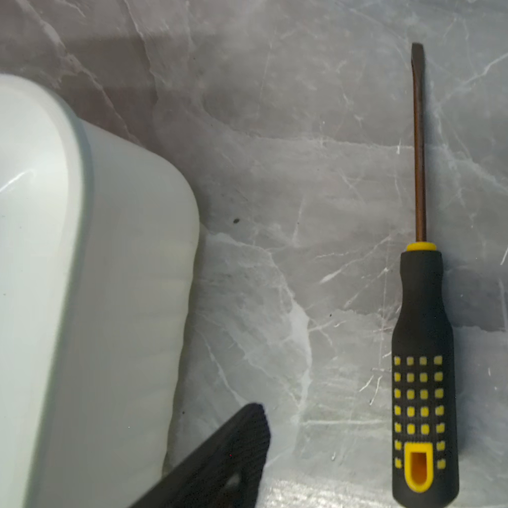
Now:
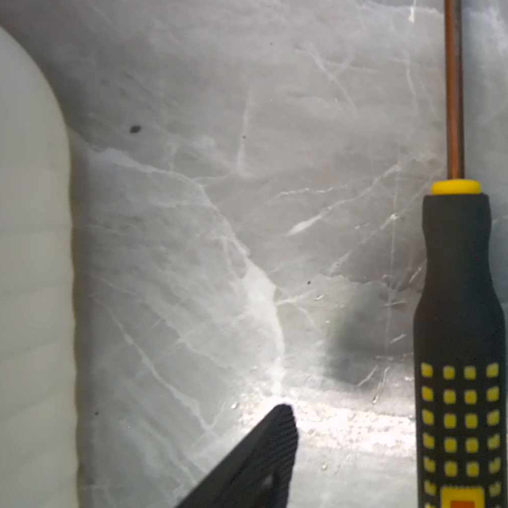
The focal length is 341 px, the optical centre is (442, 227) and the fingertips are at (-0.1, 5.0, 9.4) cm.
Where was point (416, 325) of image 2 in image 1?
[393, 334]
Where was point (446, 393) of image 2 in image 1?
[408, 375]
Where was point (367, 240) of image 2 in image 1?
[369, 285]
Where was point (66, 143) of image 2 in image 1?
[198, 229]
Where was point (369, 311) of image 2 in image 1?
[369, 335]
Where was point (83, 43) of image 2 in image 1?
[215, 174]
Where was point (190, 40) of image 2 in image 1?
[273, 170]
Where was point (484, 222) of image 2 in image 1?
[438, 268]
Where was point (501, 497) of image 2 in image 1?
[446, 452]
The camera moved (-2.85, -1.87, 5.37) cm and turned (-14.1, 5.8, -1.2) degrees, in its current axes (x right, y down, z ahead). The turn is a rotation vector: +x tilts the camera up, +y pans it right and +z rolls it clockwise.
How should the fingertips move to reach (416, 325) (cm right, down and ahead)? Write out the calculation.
Same point in image 1: (393, 334)
Lens distortion: small
Without the rotation = (393, 334) rotated by (14.1, -5.8, 1.2) degrees = (359, 247)
Disparity in y = 247 - 325 = -78 px
Pixels from centre = 247 - 227 = 20 px
Depth = (focal length × move down - pixels from centre × move ahead) / disparity = (341 × (-1.87) - 20 × 5.37) / (-78) = (-637.67 - 107.4) / (-78) = -745.07 / (-78) = 9.6 cm
Right of the camera = (x - centre x) × depth / focal length = (416 - 442) × 9.6 / 341 = -0.7 cm
Down from the camera = (y - centre y) × depth / focal length = (325 - 227) × 9.6 / 341 = 2.8 cm
From the fingertips = (right, down, depth) - fingertips = (-0.7, 2.8, 9.6) - (-0.1, 5.0, 9.4) = (-0.6, -2.2, 0.2) cm
If I closed now, would that point be between the fingertips? no
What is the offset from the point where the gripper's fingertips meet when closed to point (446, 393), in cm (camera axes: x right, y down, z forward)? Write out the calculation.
Same point in image 1: (408, 375)
Lens distortion: small
Without the rotation = (408, 375) rotated by (14.1, -5.8, 1.2) degrees = (374, 284)
Disparity in y = 284 - 393 = -109 px
Pixels from centre = 284 - 227 = 57 px
Depth = (focal length × move down - pixels from centre × move ahead) / disparity = (341 × (-1.87) - 57 × 5.37) / (-109) = (-637.67 - 306.09) / (-109) = -943.76 / (-109) = 8.7 cm
Right of the camera ≈ 0.1 cm
Down from the camera ≈ 4.0 cm
From the fingertips = (right, down, depth) - fingertips = (0.1, 4.0, 8.7) - (-0.1, 5.0, 9.4) = (0.2, -1.0, -0.7) cm
If I closed now, would that point be between the fingertips? maybe
